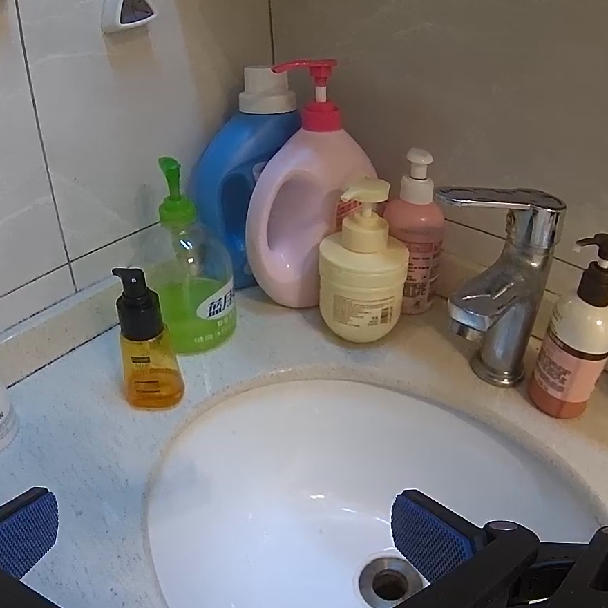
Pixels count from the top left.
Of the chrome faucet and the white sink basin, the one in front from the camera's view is the chrome faucet.
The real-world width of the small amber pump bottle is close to 3.6 cm.
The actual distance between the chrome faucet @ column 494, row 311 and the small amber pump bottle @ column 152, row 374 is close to 24.2 cm.
